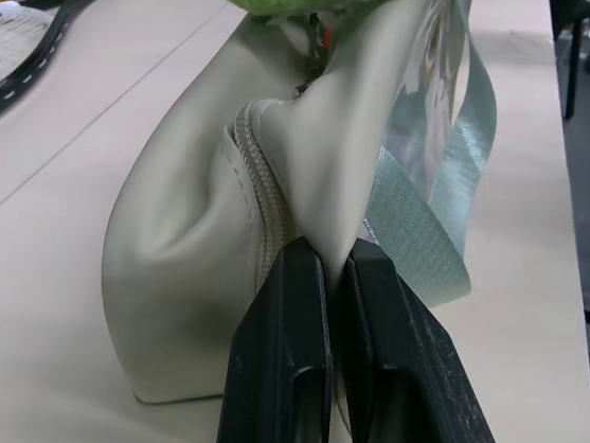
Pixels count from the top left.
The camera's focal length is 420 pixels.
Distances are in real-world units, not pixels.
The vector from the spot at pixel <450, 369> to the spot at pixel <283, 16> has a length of 0.114 m.
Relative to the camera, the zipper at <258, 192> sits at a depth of 0.103 m.
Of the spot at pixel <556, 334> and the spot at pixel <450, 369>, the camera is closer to the spot at pixel <450, 369>.
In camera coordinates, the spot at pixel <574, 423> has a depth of 0.192 m.
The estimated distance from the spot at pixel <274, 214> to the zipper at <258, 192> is 0.007 m.
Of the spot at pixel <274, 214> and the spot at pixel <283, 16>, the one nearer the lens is the spot at pixel <274, 214>.
